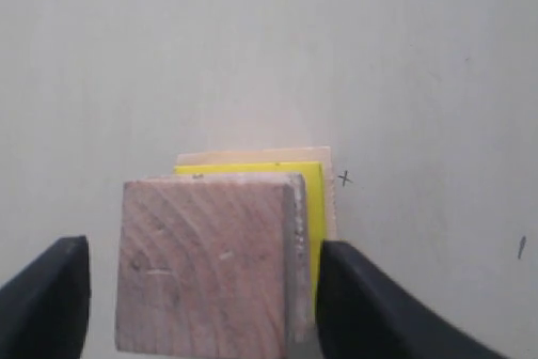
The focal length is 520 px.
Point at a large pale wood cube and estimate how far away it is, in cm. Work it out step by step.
Location: (216, 260)
Edges: (214, 175), (214, 358)
Span in the image = 358 - 175 = 183 px
True span ≈ 3.8 cm
Depth = focal length × true span / span in the image = 520 × 3.8 / 183 = 10.8 cm
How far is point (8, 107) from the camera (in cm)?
38.8
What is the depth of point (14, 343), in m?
0.08
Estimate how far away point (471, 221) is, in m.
0.32
